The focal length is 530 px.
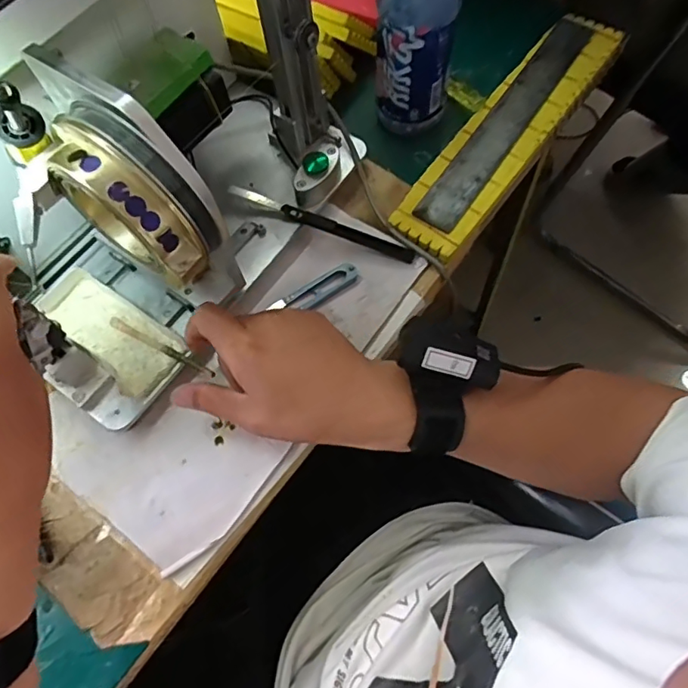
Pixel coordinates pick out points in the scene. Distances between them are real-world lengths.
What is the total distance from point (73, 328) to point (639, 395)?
45.2 cm

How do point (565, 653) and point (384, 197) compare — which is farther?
point (384, 197)

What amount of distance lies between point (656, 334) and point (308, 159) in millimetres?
965

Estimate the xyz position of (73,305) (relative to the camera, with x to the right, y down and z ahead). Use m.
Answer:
(-0.234, -0.033, 0.457)

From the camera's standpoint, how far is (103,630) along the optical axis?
0.377 m

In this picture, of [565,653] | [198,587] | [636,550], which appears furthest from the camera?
[198,587]

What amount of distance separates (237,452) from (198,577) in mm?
92

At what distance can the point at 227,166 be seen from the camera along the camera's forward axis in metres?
0.512

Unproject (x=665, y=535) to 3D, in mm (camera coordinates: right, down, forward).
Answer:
(170, 101, 285)

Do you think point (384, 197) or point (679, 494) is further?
point (384, 197)

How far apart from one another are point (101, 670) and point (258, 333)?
10.03 inches

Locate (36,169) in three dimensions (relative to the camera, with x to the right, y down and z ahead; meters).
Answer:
(-0.185, -0.105, 0.316)

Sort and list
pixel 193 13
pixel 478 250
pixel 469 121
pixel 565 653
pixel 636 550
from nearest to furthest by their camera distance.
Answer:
pixel 565 653 < pixel 636 550 < pixel 193 13 < pixel 469 121 < pixel 478 250

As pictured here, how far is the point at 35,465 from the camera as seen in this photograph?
26.5 cm

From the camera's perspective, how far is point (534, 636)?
27.7 cm

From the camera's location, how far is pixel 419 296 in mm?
468

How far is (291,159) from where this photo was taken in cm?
50.3

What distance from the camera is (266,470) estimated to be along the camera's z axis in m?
0.410

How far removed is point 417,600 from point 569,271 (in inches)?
37.76

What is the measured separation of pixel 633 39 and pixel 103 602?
0.950m

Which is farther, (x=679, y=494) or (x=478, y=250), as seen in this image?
(x=478, y=250)

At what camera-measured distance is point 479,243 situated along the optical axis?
1131mm

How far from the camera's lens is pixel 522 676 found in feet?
0.864
